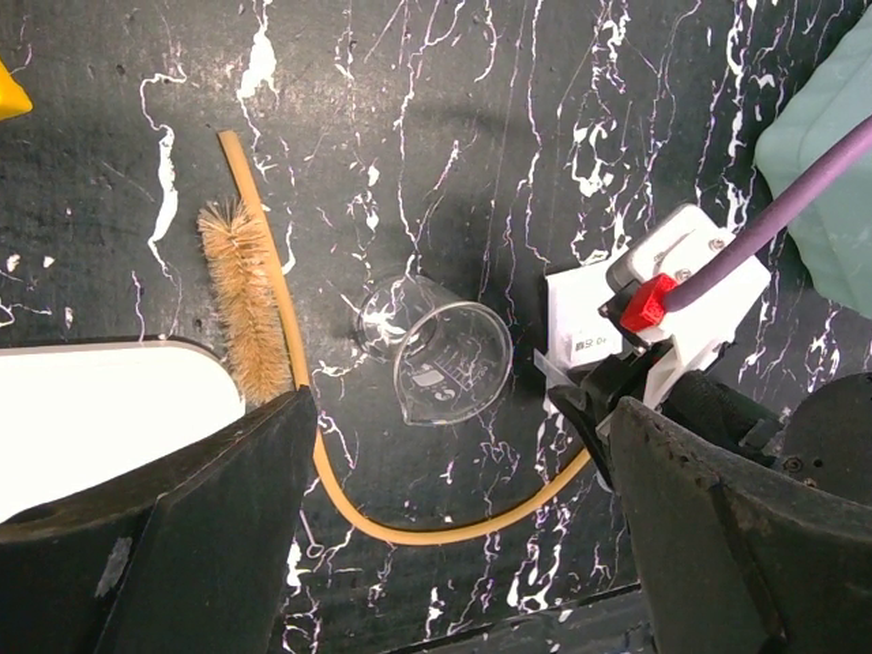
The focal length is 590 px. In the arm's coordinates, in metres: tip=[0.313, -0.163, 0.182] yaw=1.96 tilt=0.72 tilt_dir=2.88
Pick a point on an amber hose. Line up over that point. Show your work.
Amber hose: at (399, 537)
Spot straight below the gripper: (304, 272)
Error right in the picture ≈ 0.043 m
Error up in the picture ≈ -0.169 m
Picture right, in the arm's axes = (cos(yaw), sin(yaw)) = (cos(1.96), sin(1.96)) = (-0.379, 0.925)
Picture up, in the arm's axes = (-sin(yaw), cos(yaw)) = (-0.925, -0.379)
Move = error right × picture right + error up × picture up = 0.043 × (-0.379, 0.925) + (-0.169) × (-0.925, -0.379) = (0.140, 0.104) m
Target = tip + move = (0.313, -0.163) + (0.140, 0.104) = (0.453, -0.059) m
Distance to move = √(0.140² + 0.104²) = 0.174 m
Lined up already (within 0.02 m)? 0.174 ≥ 0.02, so no
